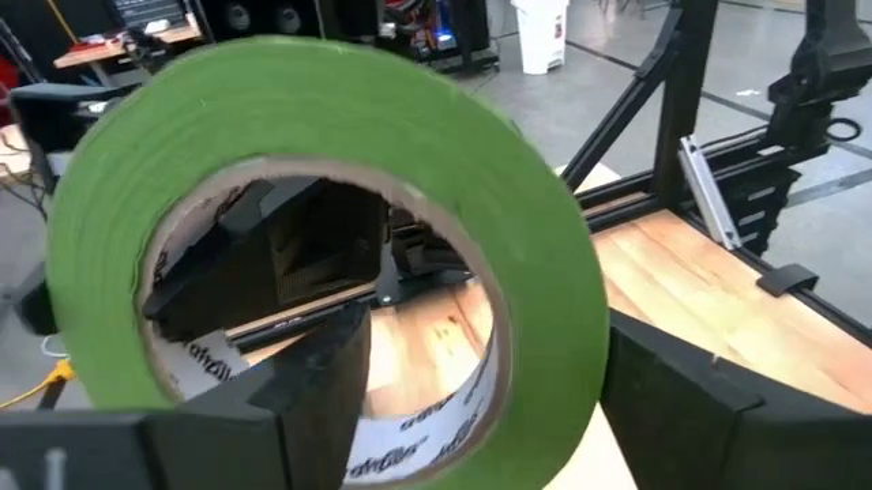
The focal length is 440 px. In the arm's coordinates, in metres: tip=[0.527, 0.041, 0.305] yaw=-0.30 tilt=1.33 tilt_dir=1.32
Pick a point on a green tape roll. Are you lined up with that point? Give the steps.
Green tape roll: at (324, 104)
Where the gripper would land if lowered straight down: (480, 326)
Offset right in the picture ~ -0.017 m
Offset up in the picture ~ -0.004 m
Picture right, in the arm's axes = (cos(yaw), sin(yaw)) = (cos(-0.30), sin(-0.30)) = (0.955, -0.296)
Picture up, in the arm's axes = (-sin(yaw), cos(yaw)) = (0.296, 0.955)
Move = offset right * picture right + offset up * picture up = -0.017 * (0.955, -0.296) + (-0.004) * (0.296, 0.955) = (-0.017, 0.001) m
New position = tip + move = (0.527, 0.041) + (-0.017, 0.001) = (0.510, 0.042) m
Length of the move = sqrt((-0.017)**2 + 0.001**2) = 0.017 m
Lined up (within 0.02 m)? 0.017 < 0.02, so yes
